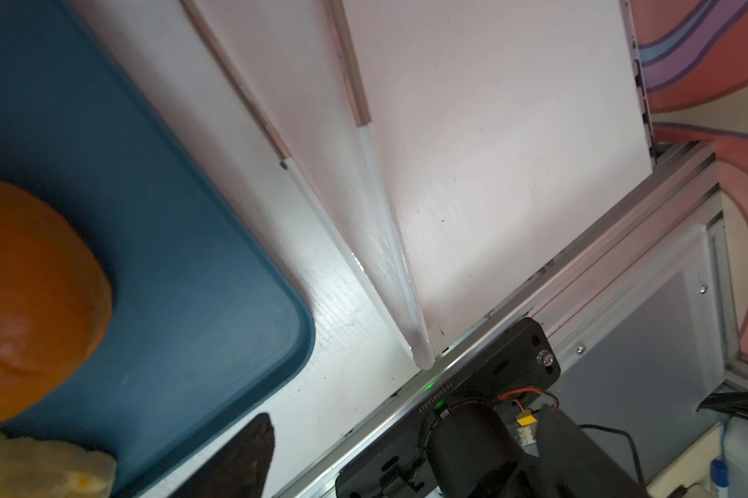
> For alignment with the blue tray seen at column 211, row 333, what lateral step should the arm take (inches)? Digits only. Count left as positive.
4.4
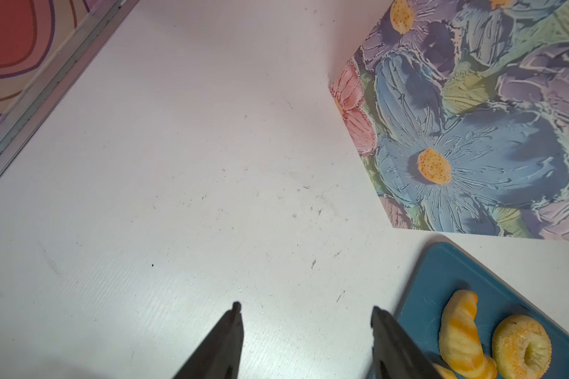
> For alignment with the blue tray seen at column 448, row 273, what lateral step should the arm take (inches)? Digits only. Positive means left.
-8.4
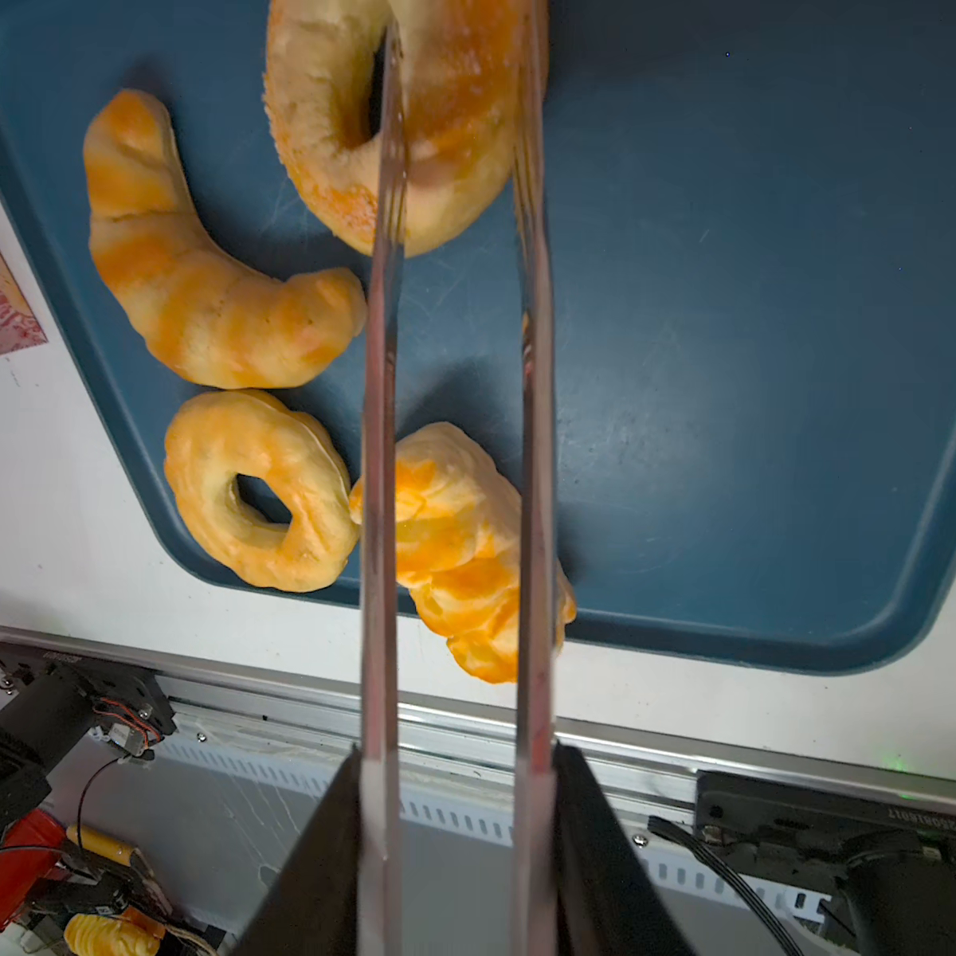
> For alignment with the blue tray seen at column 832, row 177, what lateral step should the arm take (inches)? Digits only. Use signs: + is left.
-4.3
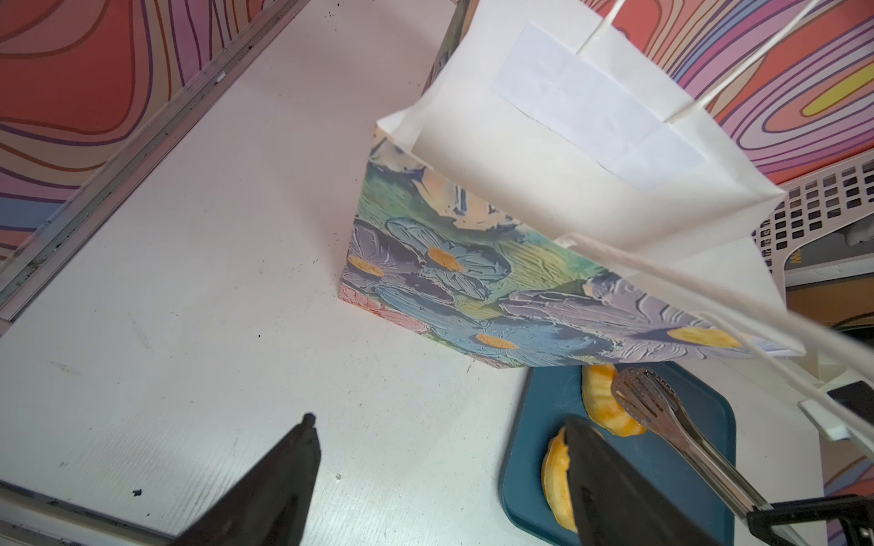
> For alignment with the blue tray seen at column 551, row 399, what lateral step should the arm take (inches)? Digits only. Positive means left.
-5.6
